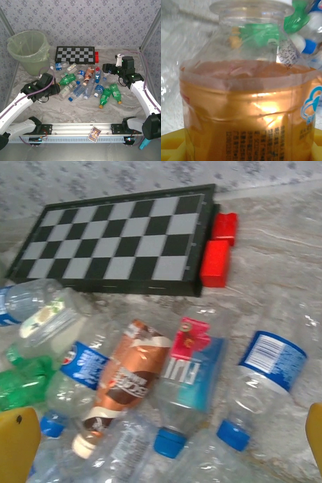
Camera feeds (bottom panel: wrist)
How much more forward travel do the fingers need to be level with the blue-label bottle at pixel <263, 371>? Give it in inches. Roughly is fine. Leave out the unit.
5
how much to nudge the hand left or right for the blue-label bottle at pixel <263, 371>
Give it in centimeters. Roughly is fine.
right by 9
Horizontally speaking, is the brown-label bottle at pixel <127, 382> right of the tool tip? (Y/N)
N
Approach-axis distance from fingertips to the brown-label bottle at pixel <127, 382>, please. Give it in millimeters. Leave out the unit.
169
